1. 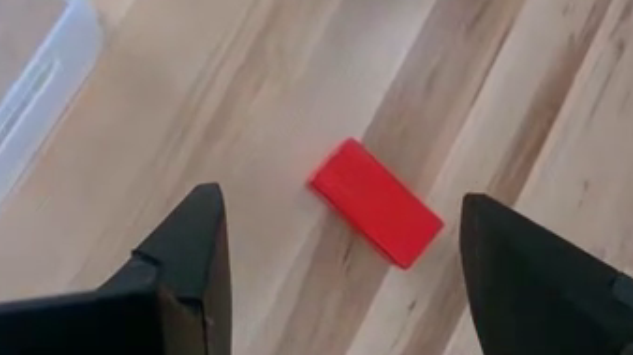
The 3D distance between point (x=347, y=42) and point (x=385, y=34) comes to 2 cm.
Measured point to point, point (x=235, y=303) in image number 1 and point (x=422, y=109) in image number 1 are 14 cm apart.
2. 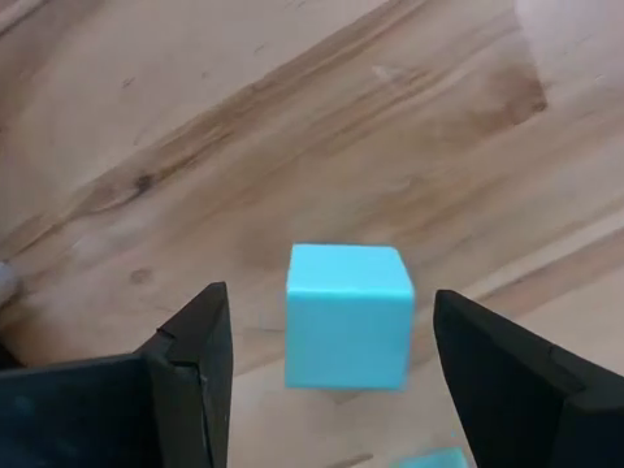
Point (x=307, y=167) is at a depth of 12 cm.
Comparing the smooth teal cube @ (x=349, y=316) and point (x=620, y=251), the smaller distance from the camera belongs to the smooth teal cube @ (x=349, y=316).
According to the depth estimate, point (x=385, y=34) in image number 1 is 31 cm from the camera.
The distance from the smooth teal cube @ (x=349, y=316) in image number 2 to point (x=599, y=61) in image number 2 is 9 cm.
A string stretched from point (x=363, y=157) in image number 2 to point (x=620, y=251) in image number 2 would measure 9 cm.
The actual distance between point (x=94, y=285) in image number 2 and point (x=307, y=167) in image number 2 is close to 8 cm.
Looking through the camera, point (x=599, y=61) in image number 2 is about 11 cm away.
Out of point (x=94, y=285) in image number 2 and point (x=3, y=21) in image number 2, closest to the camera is point (x=3, y=21) in image number 2.
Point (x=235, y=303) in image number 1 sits 30 cm from the camera.
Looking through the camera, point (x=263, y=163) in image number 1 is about 31 cm away.
